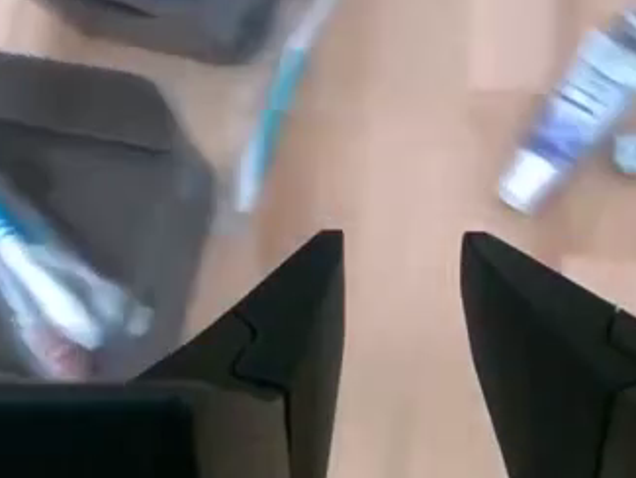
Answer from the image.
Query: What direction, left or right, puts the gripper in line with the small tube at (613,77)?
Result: right
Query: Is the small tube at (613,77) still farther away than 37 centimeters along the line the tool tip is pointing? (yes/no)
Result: no
